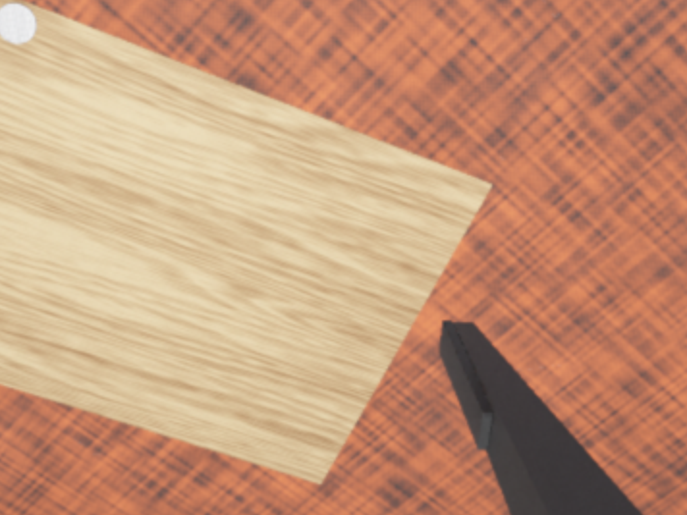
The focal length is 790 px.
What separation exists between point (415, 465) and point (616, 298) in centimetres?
17.0

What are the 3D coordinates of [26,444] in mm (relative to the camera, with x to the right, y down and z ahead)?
(-207, 122, 508)

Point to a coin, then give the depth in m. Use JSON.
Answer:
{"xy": [16, 22], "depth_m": 0.376}

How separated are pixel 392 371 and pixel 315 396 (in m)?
0.051

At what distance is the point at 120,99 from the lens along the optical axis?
0.404 meters

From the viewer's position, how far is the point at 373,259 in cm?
46.9

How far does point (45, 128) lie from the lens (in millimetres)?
407

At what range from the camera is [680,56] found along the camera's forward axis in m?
0.432

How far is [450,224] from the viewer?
0.464 meters

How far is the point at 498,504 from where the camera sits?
1.879 feet

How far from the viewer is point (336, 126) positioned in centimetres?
42.6

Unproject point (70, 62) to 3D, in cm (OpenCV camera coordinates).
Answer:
(-14.3, -10.2, 39.2)

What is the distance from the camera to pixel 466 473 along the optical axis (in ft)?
1.826
